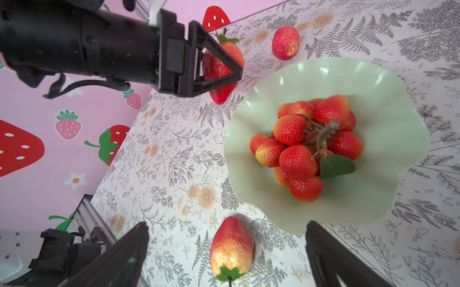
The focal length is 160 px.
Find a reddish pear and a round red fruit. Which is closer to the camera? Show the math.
Reddish pear: at (221, 72), depth ≈ 17.6 cm
Round red fruit: at (285, 42), depth ≈ 32.0 cm
Compare the depths: 17.6 < 32.0
Closer: reddish pear
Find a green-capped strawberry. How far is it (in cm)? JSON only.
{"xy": [230, 248], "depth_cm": 20.8}
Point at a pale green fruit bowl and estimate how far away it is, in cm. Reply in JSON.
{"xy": [373, 86], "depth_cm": 19.6}
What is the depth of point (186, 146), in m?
0.42
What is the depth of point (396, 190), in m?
0.14
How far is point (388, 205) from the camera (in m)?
0.14
